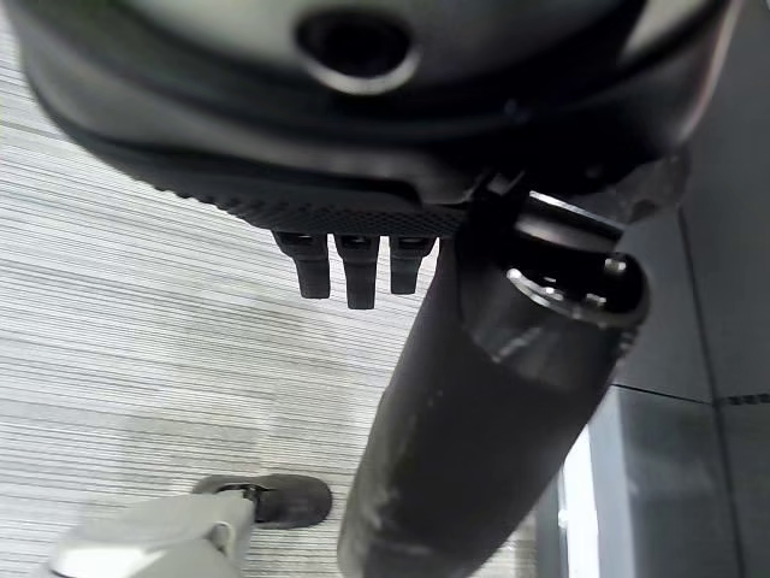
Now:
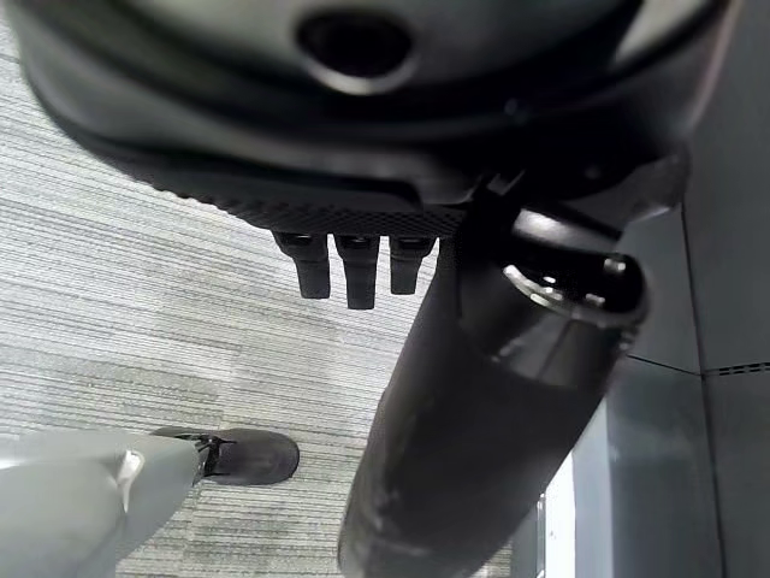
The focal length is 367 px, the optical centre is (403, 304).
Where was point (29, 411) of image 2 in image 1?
[88, 467]
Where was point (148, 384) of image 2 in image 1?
[192, 436]
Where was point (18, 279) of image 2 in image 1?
[72, 345]
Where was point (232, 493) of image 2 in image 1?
[274, 537]
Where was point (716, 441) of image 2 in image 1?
[732, 469]
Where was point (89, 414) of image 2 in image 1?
[142, 468]
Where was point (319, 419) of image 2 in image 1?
[348, 461]
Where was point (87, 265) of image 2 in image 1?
[133, 327]
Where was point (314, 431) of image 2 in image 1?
[344, 473]
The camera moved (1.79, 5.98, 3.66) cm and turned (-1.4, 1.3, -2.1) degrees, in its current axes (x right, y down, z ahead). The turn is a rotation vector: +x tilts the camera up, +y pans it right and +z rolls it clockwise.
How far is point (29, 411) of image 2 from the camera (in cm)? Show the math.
Same point in image 1: (88, 467)
Lens distortion: small
With the camera's turn undone = (88, 467) rotated by (1.4, -1.3, 2.1) degrees = (71, 448)
Parallax in x = 71 - 29 = 42 px
Pixels from centre = 71 - 403 = -332 px
Depth = (focal length × move right - pixels from centre × move ahead) / parallax = (367 × 1.79 - (-332) × 3.66) / 42 = (656.93 - (-1215.12)) / 42 = 1872.05 / 42 = 44.6 cm
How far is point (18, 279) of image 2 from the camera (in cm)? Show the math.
Same point in image 1: (72, 345)
Lens distortion: small
With the camera's turn undone = (72, 345) rotated by (1.4, -1.3, 2.1) degrees = (56, 324)
Parallax in y = 324 - 279 = 45 px
Pixels from centre = 324 - 304 = 20 px
Depth = (focal length × move down - pixels from centre × move ahead) / parallax = (367 × 5.98 - 20 × 3.66) / 45 = (2194.66 - 73.2) / 45 = 2121.46 / 45 = 47.1 cm
